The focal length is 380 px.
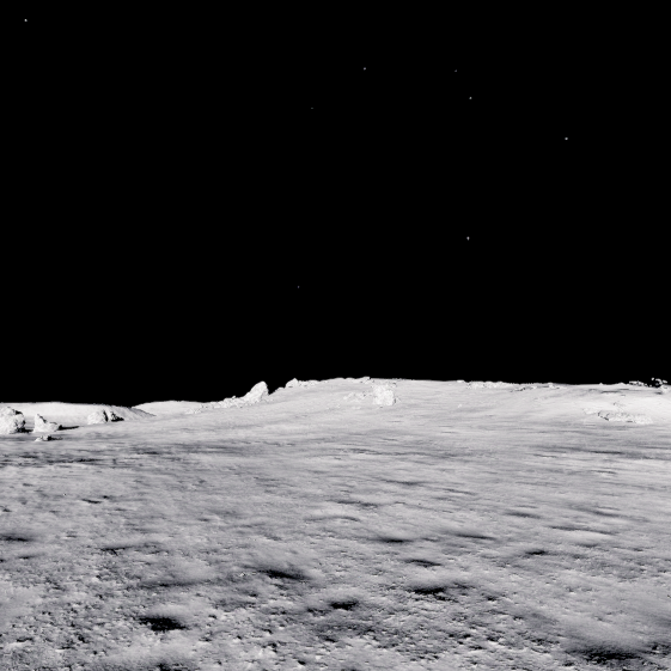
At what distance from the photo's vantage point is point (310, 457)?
19056mm

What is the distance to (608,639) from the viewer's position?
175 inches

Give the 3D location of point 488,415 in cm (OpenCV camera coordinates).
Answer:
(1372, 740, 3393)

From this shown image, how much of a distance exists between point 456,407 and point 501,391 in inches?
397

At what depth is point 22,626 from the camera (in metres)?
4.75

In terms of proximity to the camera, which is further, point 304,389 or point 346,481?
point 304,389

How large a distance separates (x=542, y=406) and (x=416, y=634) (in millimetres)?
34898

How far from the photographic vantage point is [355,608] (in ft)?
16.9

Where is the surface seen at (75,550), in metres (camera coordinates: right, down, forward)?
(-4.82, 4.06, 7.25)

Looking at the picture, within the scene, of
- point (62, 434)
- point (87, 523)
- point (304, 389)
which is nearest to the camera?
point (87, 523)

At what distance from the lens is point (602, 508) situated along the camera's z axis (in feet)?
33.0

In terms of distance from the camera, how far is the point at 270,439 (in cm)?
2823

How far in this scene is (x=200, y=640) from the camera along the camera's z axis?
14.6 ft

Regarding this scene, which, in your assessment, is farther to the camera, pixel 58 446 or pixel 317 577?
pixel 58 446

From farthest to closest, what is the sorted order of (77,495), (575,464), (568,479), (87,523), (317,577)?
(575,464)
(568,479)
(77,495)
(87,523)
(317,577)

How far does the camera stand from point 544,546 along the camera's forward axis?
7.48m

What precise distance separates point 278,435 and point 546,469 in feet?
66.1

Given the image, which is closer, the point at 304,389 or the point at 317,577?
the point at 317,577

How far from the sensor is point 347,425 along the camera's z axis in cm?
3420

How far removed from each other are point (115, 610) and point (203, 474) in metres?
10.3

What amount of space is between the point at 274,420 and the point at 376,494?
102 feet

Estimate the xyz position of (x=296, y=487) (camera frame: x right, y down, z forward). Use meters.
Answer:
(-1.27, 5.06, 12.59)

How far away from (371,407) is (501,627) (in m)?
39.0
